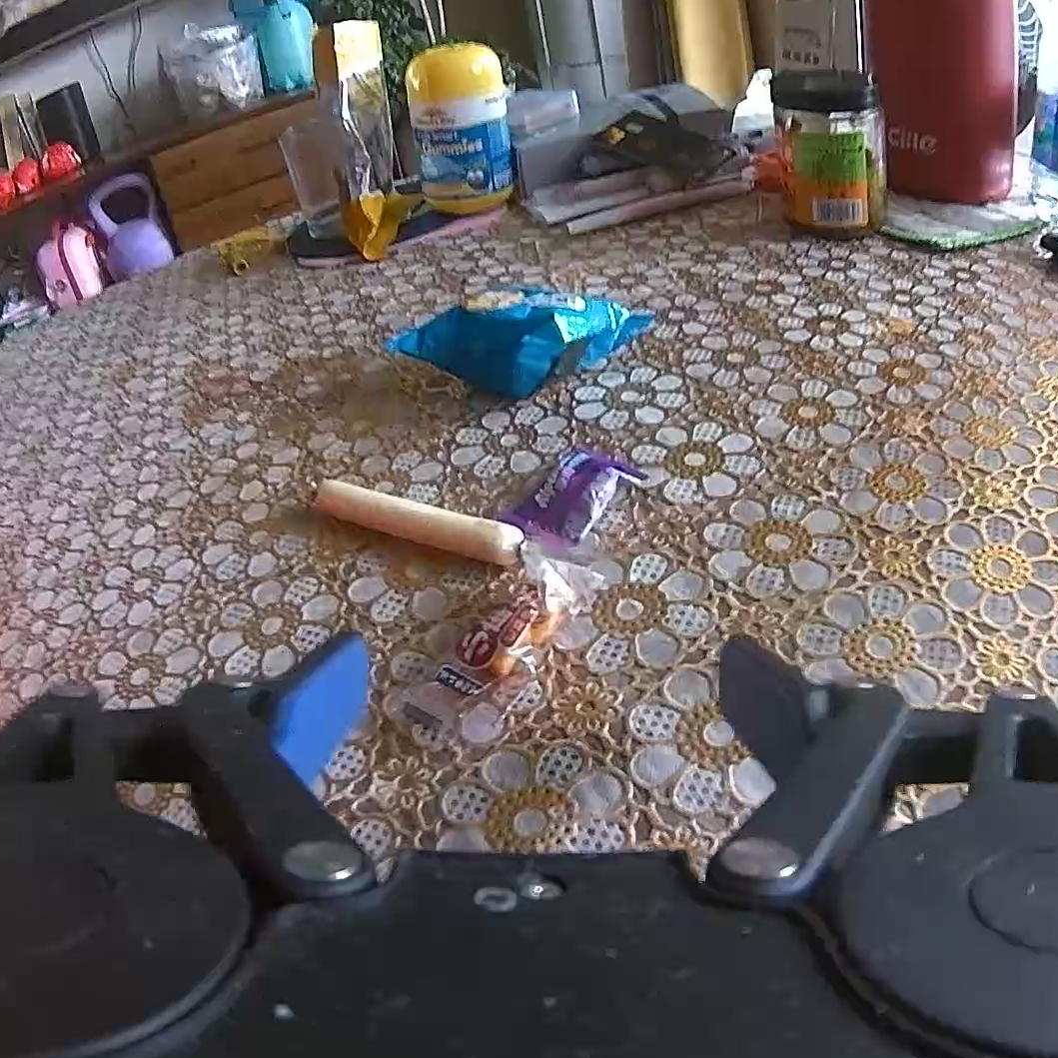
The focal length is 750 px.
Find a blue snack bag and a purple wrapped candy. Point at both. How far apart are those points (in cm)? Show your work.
Blue snack bag: at (524, 338), depth ≈ 26.1 cm
Purple wrapped candy: at (574, 497), depth ≈ 22.1 cm
Offset in the image plane ≈ 5.7 cm
Depth offset = 26.1 - 22.1 = 4.0 cm
Distance = √(offset in the image plane² + depth offset²) = √(5.7² + 4.0²) = 7.0 cm
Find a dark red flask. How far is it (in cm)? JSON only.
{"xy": [940, 12], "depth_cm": 32.3}
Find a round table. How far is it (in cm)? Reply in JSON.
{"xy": [960, 492], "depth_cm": 21.0}
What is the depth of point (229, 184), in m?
1.37
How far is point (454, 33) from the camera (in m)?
1.49
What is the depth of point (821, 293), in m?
0.32
